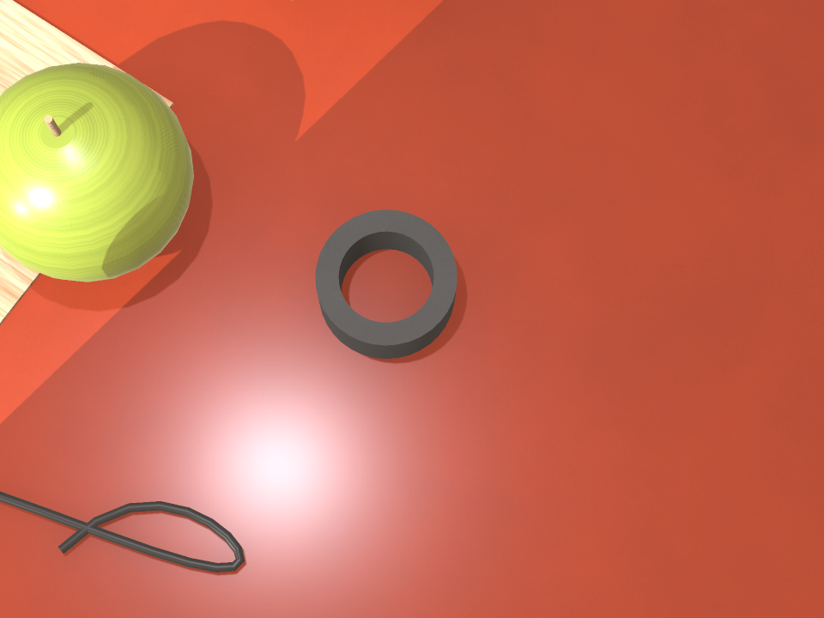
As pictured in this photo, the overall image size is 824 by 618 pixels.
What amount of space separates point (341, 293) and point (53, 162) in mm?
102

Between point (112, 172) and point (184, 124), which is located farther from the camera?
point (184, 124)

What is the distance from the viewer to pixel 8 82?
1.535 ft

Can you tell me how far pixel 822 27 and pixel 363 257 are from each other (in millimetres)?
193

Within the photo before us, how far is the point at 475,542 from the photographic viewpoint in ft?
1.395

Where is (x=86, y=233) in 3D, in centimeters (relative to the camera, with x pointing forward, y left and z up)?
(39.5, 10.1, 2.3)

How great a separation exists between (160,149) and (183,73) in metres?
0.077

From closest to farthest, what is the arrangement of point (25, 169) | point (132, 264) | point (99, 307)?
point (25, 169) < point (132, 264) < point (99, 307)

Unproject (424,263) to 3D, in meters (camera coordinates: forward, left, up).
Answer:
(0.446, -0.004, 0.016)

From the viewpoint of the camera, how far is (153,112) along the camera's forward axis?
40.7 centimetres

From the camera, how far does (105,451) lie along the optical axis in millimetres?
433

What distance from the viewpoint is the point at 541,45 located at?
0.475m

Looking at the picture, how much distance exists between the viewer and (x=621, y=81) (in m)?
0.471

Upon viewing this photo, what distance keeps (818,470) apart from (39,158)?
0.273 m

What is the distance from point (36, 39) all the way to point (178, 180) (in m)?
0.106

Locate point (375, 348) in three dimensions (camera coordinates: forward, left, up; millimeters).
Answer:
(428, 12, -13)

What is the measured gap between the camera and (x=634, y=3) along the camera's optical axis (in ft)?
1.573

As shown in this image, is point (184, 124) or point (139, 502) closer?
point (139, 502)

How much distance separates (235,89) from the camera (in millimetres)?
469

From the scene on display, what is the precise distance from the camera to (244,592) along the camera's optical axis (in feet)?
1.379

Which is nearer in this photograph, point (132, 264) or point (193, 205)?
point (132, 264)

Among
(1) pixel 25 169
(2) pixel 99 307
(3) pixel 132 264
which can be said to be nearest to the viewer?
(1) pixel 25 169

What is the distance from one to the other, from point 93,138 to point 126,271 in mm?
50
